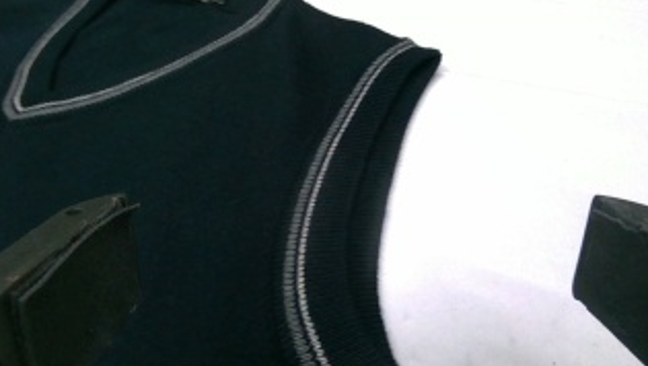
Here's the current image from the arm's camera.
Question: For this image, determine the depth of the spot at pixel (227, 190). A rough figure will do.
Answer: 19 cm.

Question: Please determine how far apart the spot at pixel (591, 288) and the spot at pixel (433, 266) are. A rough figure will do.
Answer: 8 cm.

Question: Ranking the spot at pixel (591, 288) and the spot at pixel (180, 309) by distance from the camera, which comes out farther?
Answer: The spot at pixel (180, 309).

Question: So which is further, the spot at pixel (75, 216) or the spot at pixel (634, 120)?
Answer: The spot at pixel (634, 120).

